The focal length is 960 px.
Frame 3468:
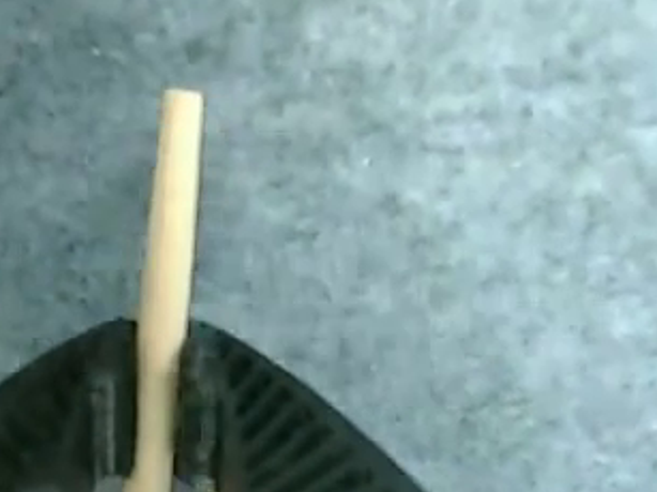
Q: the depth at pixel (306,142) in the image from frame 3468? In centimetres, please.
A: 12.6 cm
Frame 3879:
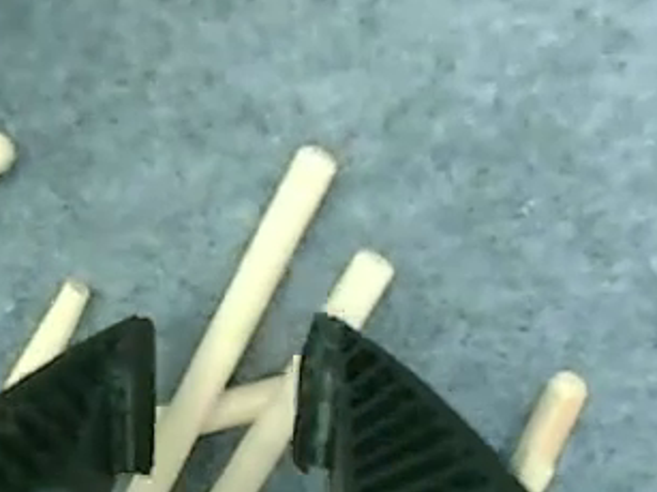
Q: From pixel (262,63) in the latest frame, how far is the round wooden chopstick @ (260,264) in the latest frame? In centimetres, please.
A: 2.8 cm
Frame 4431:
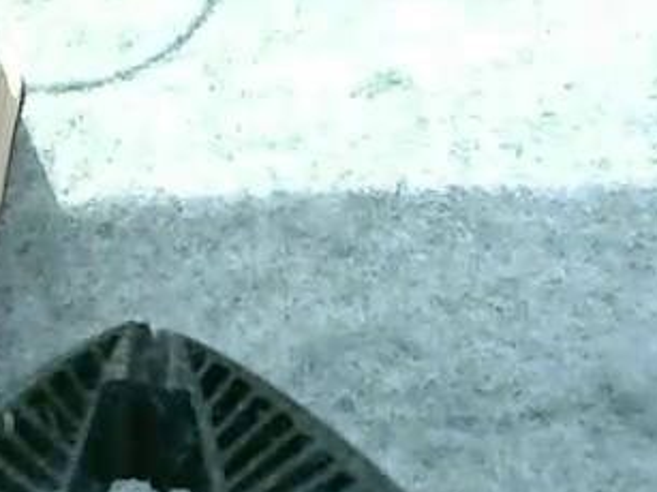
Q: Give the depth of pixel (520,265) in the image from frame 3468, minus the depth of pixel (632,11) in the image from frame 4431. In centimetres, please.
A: -14.6 cm
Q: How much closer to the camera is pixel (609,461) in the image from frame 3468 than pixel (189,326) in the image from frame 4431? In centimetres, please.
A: 7.1 cm
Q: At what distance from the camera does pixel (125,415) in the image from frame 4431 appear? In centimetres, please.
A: 11.0 cm
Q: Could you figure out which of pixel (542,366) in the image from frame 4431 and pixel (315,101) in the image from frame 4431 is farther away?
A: pixel (315,101) in the image from frame 4431
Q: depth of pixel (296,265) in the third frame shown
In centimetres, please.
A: 22.3 cm
